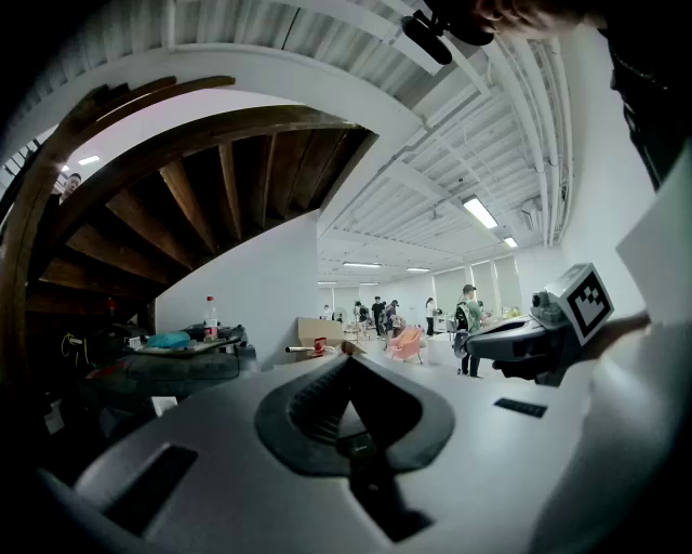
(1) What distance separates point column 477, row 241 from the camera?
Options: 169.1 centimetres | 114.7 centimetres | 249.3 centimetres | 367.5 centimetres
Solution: 367.5 centimetres
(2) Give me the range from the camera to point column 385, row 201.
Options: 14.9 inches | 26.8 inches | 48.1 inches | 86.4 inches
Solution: 86.4 inches
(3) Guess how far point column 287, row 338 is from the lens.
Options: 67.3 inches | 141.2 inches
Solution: 67.3 inches
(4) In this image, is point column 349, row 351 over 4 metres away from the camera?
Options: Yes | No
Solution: No
